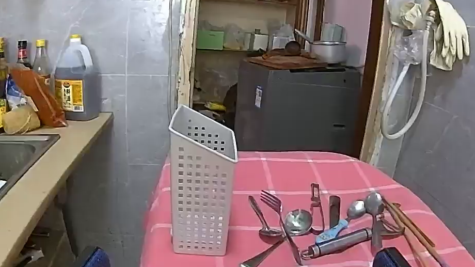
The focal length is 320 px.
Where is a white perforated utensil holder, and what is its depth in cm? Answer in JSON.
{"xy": [202, 146], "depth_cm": 33.9}
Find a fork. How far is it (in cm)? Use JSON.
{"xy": [268, 198], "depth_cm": 55.2}
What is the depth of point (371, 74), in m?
1.121
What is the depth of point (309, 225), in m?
0.464
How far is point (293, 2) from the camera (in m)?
2.112
